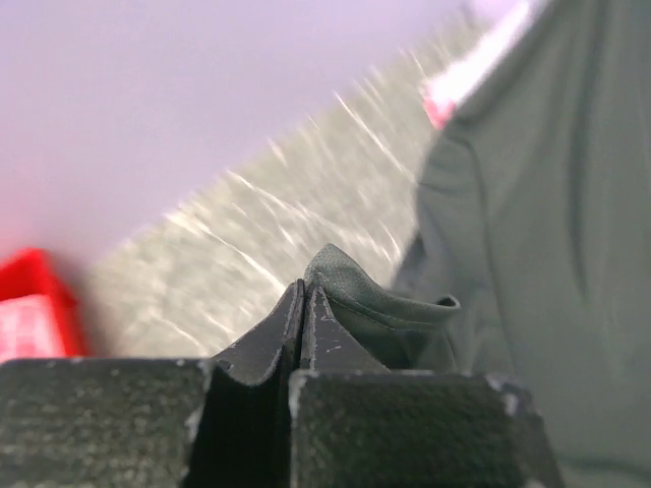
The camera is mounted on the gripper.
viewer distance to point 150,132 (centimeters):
55.8
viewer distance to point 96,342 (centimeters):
52.2
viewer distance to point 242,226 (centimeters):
58.8
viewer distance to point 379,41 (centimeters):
71.7
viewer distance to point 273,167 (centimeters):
65.1
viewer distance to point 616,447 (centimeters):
30.4
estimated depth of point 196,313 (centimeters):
51.6
